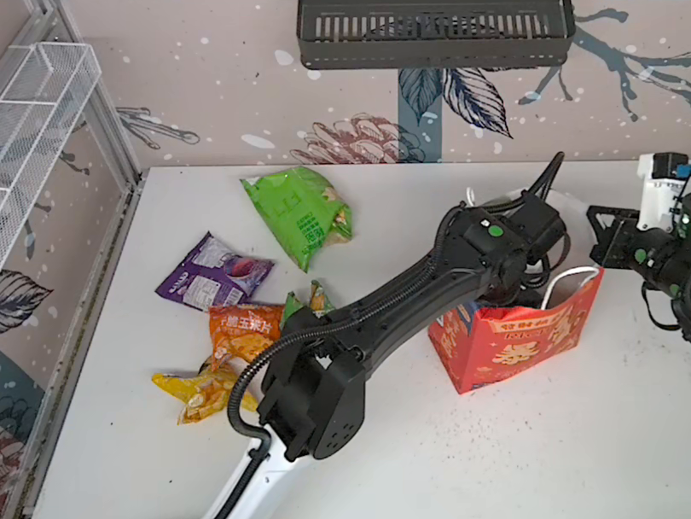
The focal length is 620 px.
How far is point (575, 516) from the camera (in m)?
0.84
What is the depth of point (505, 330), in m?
0.75
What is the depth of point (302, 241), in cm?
104.3
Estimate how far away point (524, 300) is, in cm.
81.5
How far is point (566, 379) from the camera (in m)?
0.94
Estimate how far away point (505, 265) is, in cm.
65.7
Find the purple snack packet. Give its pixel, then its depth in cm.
(210, 276), 102.0 cm
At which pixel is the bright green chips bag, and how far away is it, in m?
(309, 213), 1.064 m
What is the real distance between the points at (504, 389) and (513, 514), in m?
0.17
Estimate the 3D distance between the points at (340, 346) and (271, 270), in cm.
51.3
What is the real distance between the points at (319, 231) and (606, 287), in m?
0.47
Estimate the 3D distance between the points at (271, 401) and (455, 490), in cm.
37.1
